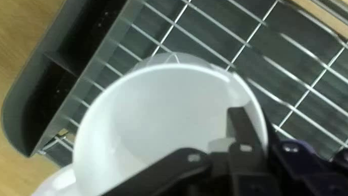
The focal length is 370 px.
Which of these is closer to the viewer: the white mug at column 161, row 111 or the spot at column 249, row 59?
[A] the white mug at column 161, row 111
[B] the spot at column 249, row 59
A

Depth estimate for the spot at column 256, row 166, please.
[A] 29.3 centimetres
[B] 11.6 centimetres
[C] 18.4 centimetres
B

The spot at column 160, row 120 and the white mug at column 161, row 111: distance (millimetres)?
5 millimetres

